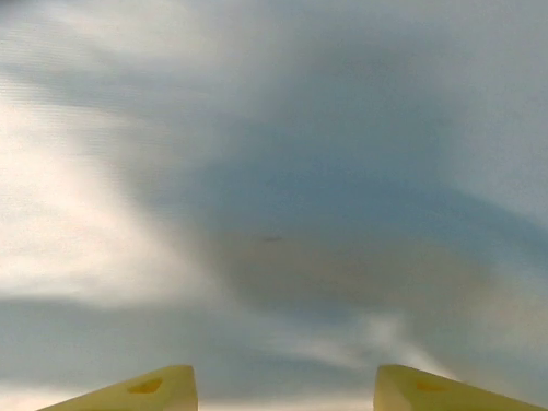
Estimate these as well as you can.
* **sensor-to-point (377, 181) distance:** 4.1 inches
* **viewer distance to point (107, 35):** 4.2 inches
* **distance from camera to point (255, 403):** 4.6 inches
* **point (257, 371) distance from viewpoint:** 4.6 inches
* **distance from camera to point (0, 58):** 4.4 inches
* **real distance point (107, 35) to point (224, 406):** 4.1 inches
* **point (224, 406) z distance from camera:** 4.7 inches
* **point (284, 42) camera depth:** 4.0 inches
